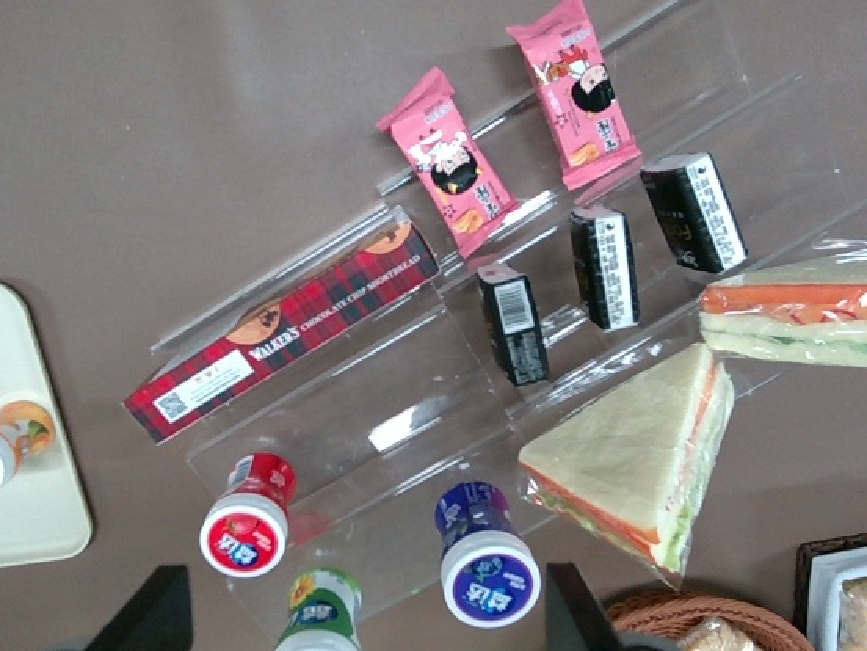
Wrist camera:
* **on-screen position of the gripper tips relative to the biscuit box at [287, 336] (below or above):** below
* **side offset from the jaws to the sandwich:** right 9.0 inches
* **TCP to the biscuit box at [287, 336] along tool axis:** 10.4 inches
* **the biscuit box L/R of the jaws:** left
